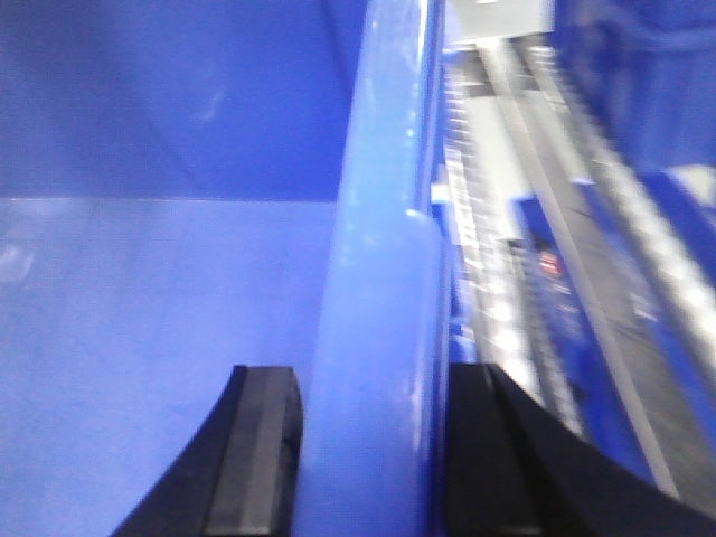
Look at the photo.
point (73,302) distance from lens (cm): 30.8
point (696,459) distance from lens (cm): 34.3
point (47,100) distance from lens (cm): 27.4
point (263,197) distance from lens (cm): 32.7
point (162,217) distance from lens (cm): 33.0
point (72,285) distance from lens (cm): 31.4
